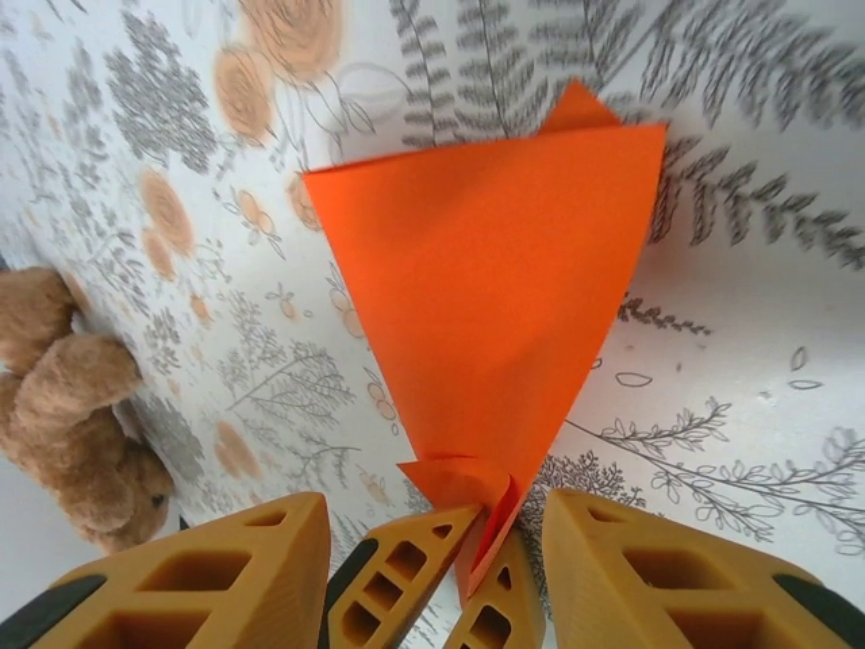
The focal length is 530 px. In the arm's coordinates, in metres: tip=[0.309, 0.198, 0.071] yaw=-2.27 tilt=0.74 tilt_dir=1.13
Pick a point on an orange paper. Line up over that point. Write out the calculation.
Orange paper: at (484, 253)
Where the gripper would land: (586, 367)
Error right in the picture ≈ -0.030 m
Error up in the picture ≈ 0.020 m
Picture right, in the arm's axes = (cos(yaw), sin(yaw)) = (cos(-2.27), sin(-2.27)) = (-0.644, -0.765)
Picture up, in the arm's axes = (-sin(yaw), cos(yaw)) = (0.765, -0.644)
Move = error right × picture right + error up × picture up = -0.030 × (-0.644, -0.765) + 0.020 × (0.765, -0.644) = (0.035, 0.010) m
Target = tip + move = (0.309, 0.198) + (0.035, 0.010) = (0.344, 0.208) m
Length of the move = √(0.035² + 0.010²) = 0.036 m
Lined up before the move (within 0.02 m)? 0.036 ≥ 0.02, so no
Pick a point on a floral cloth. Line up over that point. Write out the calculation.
Floral cloth: at (164, 125)
Where the gripper would land: (586, 367)
Error right in the picture ≈ -0.190 m
Error up in the picture ≈ 0.022 m
Picture right, in the arm's axes = (cos(yaw), sin(yaw)) = (cos(-2.27), sin(-2.27)) = (-0.644, -0.765)
Picture up, in the arm's axes = (-sin(yaw), cos(yaw)) = (0.765, -0.644)
Move = error right × picture right + error up × picture up = -0.190 × (-0.644, -0.765) + 0.022 × (0.765, -0.644) = (0.139, 0.131) m
Target = tip + move = (0.309, 0.198) + (0.139, 0.131) = (0.448, 0.329) m
Length of the move = √(0.139² + 0.131²) = 0.191 m
Lined up before the move (within 0.02 m)? 0.191 ≥ 0.02, so no
